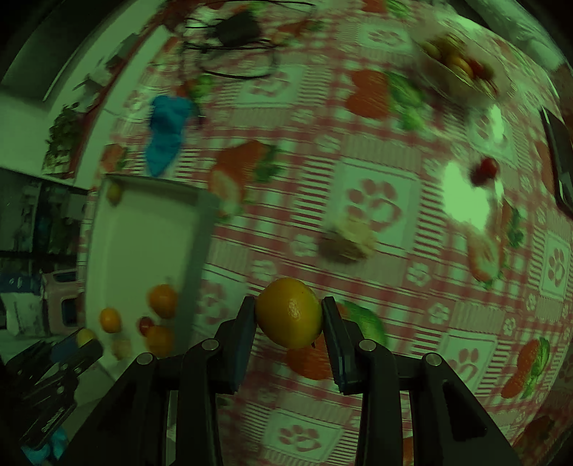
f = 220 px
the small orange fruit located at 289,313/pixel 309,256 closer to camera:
the small orange fruit located at 289,313
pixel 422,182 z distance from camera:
6.3 in
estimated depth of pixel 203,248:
7.6 in
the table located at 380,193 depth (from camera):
6.7 in
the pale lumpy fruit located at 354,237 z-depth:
5.7 in
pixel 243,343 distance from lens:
3.2 in
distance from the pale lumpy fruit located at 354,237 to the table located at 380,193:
2.1 in
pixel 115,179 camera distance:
9.3 in
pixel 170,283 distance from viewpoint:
8.3 in
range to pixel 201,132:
9.0 in
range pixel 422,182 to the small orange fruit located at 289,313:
6.0 in
